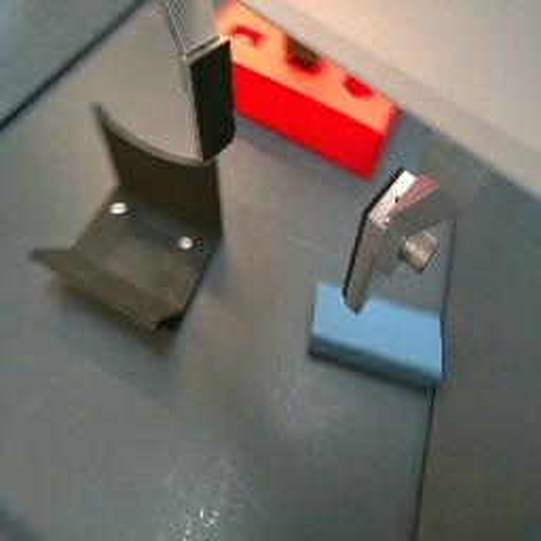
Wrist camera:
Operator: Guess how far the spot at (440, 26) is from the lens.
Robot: 6.0 cm
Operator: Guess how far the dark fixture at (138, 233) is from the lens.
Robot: 31.2 cm
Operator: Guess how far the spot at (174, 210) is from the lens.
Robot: 32.3 cm
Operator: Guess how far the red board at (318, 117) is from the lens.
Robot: 34.9 cm
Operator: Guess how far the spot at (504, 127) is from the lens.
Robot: 6.0 cm
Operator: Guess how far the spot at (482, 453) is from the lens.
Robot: 21.0 cm
